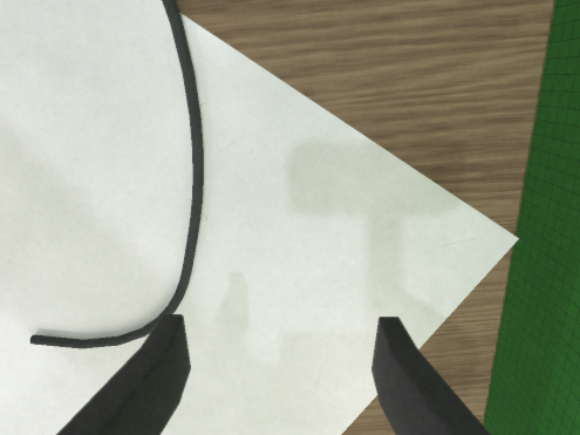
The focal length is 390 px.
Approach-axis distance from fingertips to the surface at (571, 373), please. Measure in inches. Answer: approx. 5.3 inches
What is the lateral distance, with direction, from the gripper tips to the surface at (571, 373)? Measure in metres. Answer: 0.232 metres to the right
